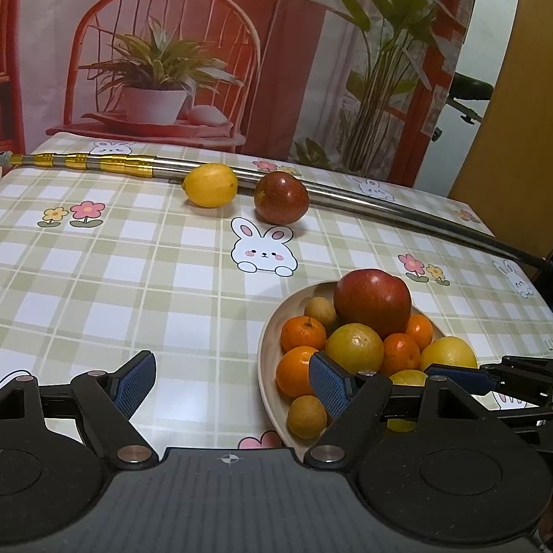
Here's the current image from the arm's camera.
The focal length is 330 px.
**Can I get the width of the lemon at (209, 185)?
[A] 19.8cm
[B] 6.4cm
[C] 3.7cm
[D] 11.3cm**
B

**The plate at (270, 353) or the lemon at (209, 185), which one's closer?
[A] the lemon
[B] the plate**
B

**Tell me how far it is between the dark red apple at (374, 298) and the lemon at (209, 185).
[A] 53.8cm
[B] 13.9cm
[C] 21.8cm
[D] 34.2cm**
C

